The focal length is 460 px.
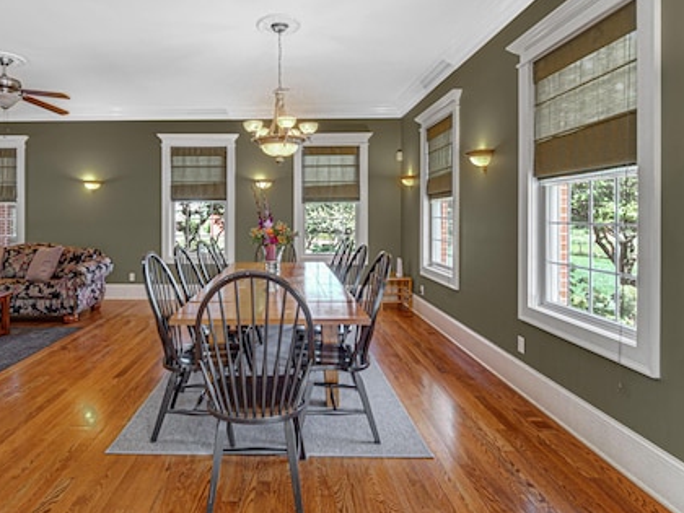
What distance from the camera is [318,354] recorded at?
9.23ft

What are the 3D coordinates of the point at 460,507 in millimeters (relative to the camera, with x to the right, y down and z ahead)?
(492, 1083, 2194)

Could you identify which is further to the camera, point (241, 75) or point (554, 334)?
point (241, 75)

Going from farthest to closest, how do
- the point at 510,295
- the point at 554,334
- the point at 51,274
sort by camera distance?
the point at 51,274 > the point at 510,295 > the point at 554,334

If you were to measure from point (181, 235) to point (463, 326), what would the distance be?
4.34 meters

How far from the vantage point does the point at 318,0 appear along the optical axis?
3.42 metres

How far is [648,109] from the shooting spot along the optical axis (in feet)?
7.59

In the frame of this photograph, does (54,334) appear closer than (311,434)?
No

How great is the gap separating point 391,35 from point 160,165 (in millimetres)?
4140

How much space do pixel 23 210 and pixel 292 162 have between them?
4.22 meters

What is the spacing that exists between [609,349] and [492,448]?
0.80 m

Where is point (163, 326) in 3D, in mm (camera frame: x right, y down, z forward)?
(-969, 375, 2423)

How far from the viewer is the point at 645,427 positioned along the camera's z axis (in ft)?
8.08

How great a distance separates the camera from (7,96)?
400cm

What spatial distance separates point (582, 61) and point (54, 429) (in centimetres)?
377

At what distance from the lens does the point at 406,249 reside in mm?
7022

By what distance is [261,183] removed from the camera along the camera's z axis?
6860 mm

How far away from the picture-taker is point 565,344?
306 cm

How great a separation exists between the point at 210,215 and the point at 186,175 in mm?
724

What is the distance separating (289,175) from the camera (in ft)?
22.7

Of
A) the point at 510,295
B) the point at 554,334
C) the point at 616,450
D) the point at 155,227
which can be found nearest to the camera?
the point at 616,450

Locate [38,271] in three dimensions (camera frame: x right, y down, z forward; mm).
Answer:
(-3944, 194, 5557)

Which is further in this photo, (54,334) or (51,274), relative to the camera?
(51,274)
